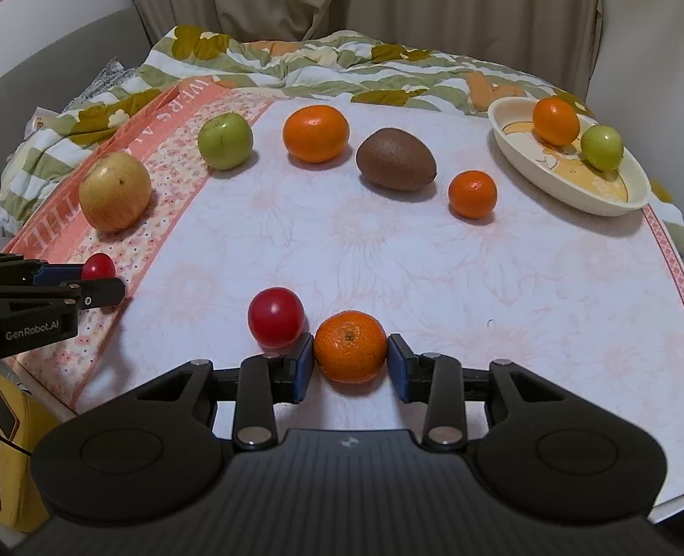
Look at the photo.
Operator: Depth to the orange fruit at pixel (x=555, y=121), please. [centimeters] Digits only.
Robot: 26.3
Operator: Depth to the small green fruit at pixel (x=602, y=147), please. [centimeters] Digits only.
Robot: 23.9
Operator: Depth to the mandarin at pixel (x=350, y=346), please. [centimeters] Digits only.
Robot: 12.9
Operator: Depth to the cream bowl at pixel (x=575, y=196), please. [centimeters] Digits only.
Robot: 21.0
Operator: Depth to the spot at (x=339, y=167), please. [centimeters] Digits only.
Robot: 27.2
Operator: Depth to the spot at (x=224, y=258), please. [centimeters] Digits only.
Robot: 21.7
